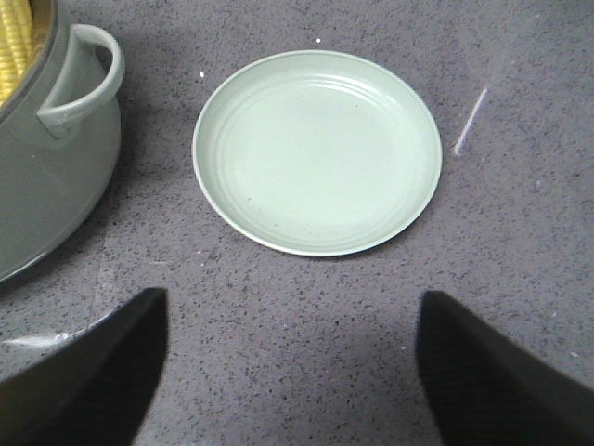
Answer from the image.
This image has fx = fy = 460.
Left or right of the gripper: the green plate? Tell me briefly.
Right for the green plate.
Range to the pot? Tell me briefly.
Roughly 289 millimeters.
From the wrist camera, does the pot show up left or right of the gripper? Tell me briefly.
Left, as far as I can tell.
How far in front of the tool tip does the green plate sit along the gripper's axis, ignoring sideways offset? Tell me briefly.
Estimated 282 millimeters.
